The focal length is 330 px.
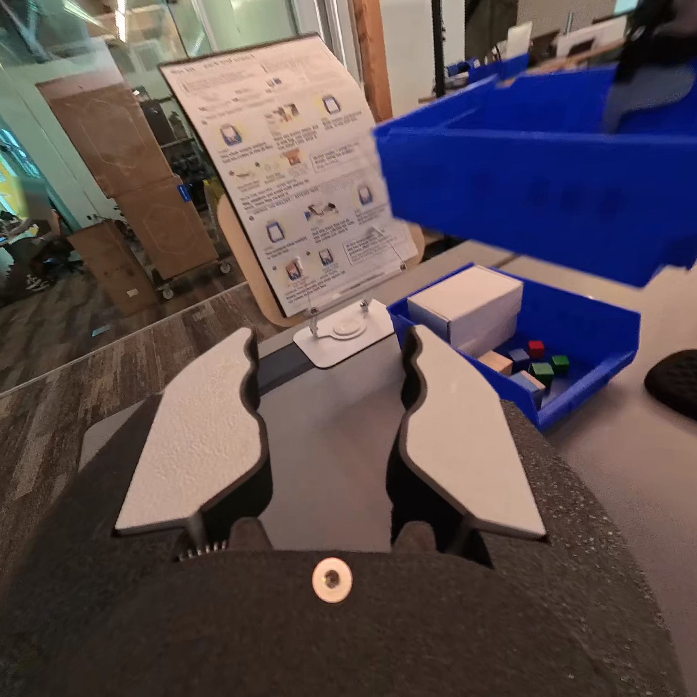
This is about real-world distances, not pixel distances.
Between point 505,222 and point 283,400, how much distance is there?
0.454 m

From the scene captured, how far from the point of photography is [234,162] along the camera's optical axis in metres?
0.488

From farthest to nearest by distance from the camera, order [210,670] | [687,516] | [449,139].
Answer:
[687,516] → [449,139] → [210,670]

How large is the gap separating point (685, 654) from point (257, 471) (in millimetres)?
422

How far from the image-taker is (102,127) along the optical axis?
7.436 ft

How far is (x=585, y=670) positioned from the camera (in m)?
0.042

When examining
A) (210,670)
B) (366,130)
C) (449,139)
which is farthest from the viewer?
(366,130)

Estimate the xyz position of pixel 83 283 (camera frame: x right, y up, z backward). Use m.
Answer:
(-3.593, 0.878, -4.278)

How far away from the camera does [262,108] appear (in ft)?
1.672

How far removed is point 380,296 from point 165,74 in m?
0.568

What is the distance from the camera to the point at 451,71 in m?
2.640

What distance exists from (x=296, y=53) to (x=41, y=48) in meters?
6.397

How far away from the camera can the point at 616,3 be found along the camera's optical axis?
194.90 inches

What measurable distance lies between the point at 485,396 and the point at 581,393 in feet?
1.414

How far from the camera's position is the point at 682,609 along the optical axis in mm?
296

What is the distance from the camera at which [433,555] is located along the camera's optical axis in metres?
0.053

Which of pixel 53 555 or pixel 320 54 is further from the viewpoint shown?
pixel 320 54

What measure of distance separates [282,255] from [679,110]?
47.6cm

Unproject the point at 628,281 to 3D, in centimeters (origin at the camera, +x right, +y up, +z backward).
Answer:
(20.9, 5.1, -25.4)

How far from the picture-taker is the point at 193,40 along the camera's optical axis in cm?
341.3

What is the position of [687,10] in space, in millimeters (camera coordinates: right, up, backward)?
(281, 281, -286)

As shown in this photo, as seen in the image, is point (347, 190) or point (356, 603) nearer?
point (356, 603)

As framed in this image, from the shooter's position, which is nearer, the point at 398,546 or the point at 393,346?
the point at 398,546
